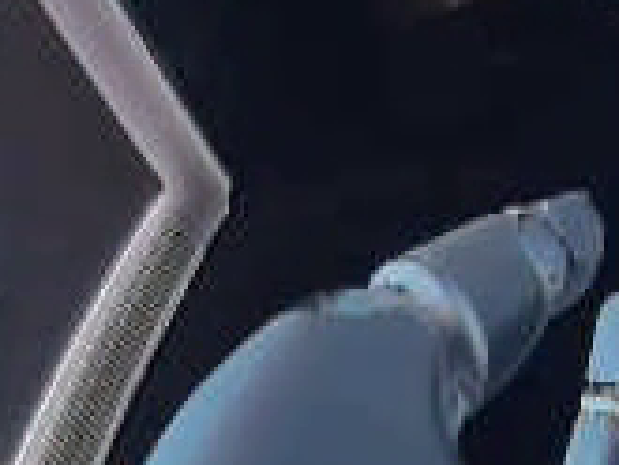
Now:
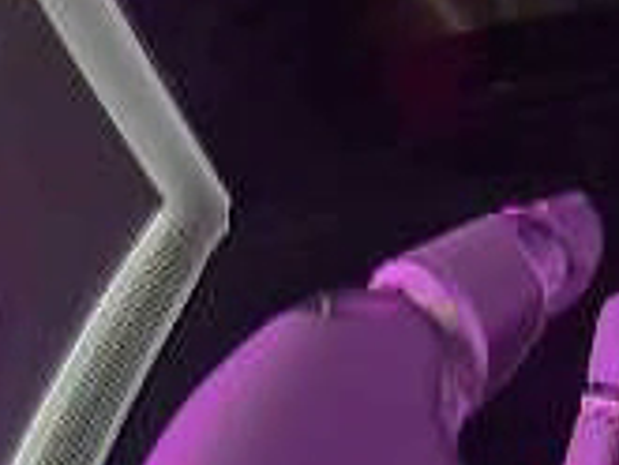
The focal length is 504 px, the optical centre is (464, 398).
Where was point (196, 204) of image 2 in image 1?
[197, 189]
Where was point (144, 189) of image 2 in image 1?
[144, 176]
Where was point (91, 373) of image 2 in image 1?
[95, 362]
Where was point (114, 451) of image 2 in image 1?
[119, 439]
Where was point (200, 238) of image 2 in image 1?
[201, 223]
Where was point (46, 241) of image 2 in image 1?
[48, 233]
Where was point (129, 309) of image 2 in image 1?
[131, 297]
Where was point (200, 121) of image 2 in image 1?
[199, 109]
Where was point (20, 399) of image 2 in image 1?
[25, 390]
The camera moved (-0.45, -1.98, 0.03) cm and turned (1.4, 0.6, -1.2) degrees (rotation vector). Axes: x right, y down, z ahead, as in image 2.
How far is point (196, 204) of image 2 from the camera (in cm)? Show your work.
Same point in image 1: (197, 189)
Lens distortion: too large to triangulate
Depth ~ 150.3 cm
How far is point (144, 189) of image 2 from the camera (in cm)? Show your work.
Same point in image 1: (144, 176)
Lens distortion: too large to triangulate
Depth ~ 133.6 cm
